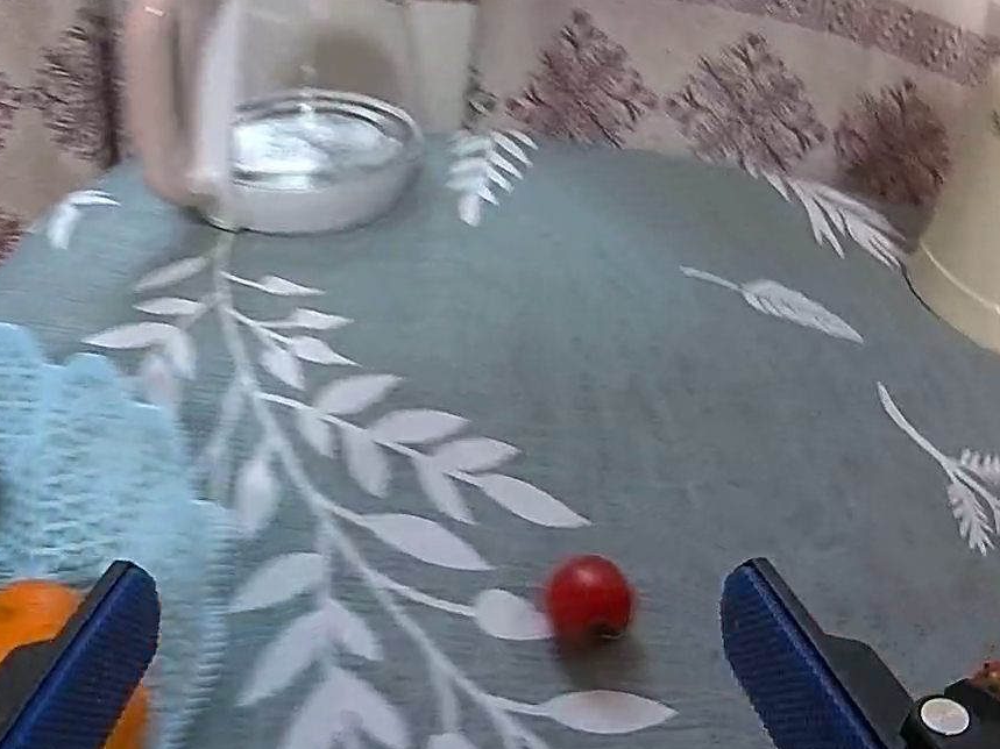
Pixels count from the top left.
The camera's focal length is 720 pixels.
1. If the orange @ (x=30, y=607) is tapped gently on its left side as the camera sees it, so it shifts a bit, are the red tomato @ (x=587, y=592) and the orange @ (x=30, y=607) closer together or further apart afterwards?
Closer together
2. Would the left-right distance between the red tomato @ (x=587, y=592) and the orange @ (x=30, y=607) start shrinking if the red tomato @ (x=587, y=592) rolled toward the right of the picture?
No
